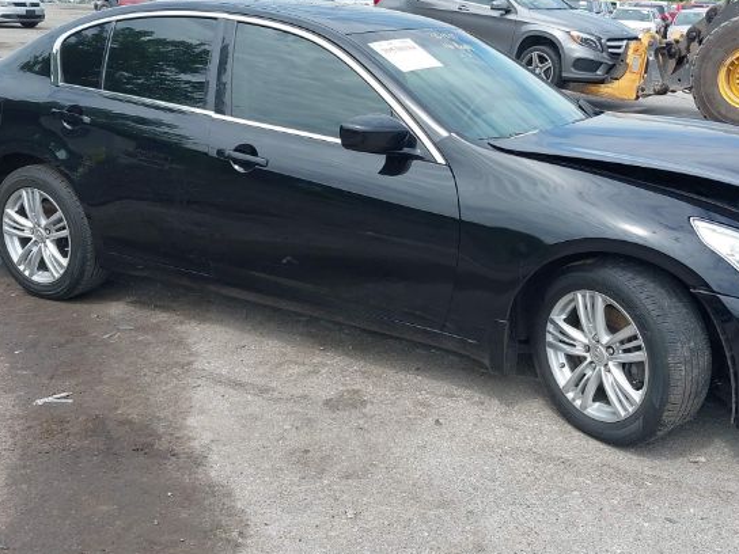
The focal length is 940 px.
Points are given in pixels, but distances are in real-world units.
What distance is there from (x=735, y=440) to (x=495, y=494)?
1.07m

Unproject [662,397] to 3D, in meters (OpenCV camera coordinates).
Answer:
(1.06, 0.44, 3.38)

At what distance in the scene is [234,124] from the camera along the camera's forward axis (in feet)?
14.1

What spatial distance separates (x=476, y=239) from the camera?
370 centimetres

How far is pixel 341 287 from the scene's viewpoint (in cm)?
410

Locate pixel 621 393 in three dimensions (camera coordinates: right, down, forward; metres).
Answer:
(0.96, 0.44, 3.56)

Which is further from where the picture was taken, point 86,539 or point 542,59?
point 542,59

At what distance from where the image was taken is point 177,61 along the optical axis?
4.61 metres

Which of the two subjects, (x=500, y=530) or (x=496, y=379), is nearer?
(x=500, y=530)

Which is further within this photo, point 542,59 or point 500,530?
point 542,59

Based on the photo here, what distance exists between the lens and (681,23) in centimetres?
2683

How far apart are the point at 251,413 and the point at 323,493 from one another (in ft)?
2.31

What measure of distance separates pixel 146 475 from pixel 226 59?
2005 millimetres

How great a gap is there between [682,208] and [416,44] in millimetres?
1612

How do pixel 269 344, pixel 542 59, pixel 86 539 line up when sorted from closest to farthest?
1. pixel 86 539
2. pixel 269 344
3. pixel 542 59

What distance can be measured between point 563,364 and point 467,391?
535 mm

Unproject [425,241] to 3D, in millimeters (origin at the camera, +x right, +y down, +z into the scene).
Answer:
(230, -147, 3817)

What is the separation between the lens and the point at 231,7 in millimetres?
4561

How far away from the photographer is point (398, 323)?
4006mm

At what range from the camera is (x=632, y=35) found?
42.2 ft

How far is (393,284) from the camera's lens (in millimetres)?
3950

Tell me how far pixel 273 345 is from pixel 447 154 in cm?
138

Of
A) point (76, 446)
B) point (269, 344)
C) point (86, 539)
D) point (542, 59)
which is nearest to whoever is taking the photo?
point (86, 539)
